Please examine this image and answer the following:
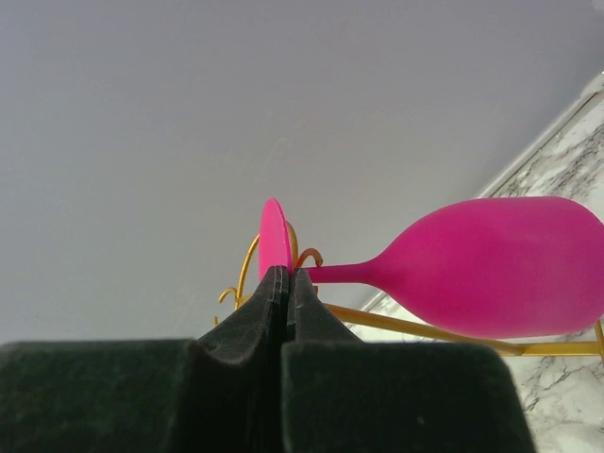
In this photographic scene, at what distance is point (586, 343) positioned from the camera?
0.32 meters

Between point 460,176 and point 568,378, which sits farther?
point 460,176

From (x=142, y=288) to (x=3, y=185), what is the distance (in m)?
0.21

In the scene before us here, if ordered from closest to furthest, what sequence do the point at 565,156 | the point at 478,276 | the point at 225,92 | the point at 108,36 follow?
1. the point at 478,276
2. the point at 108,36
3. the point at 225,92
4. the point at 565,156

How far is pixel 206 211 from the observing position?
45.1cm

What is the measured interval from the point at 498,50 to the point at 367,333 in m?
0.47

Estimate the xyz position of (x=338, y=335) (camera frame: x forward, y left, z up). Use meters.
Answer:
(0.080, -0.007, -0.023)

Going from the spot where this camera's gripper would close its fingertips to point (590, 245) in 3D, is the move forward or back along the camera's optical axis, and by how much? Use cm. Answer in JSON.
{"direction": "forward", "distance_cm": 2.7}

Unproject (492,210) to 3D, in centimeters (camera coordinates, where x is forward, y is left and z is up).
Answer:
(18.6, -9.5, 0.9)

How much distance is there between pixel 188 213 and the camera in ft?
1.47

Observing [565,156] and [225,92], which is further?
[565,156]

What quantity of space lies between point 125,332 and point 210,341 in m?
0.60

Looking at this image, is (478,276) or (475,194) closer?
(478,276)

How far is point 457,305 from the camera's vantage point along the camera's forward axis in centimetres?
17.2

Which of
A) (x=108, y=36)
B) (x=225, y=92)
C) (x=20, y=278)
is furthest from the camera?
(x=20, y=278)

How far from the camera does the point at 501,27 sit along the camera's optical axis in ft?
1.19

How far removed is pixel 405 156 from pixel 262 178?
175 millimetres

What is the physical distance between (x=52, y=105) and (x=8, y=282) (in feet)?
0.88

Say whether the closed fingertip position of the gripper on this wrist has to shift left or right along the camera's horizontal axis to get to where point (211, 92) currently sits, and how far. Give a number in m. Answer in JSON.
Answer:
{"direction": "left", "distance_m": 0.083}

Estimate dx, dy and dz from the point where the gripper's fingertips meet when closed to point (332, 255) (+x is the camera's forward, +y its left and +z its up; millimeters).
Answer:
(414, -48, -20)

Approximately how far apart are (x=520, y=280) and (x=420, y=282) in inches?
1.78

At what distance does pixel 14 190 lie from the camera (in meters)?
0.38

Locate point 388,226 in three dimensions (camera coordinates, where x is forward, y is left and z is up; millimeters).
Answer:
(538, -121, 5)

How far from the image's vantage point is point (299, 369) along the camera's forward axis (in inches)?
1.24

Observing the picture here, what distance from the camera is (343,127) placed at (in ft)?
1.34

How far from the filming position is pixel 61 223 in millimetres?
417

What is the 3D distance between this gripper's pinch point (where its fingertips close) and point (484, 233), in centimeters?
9.7
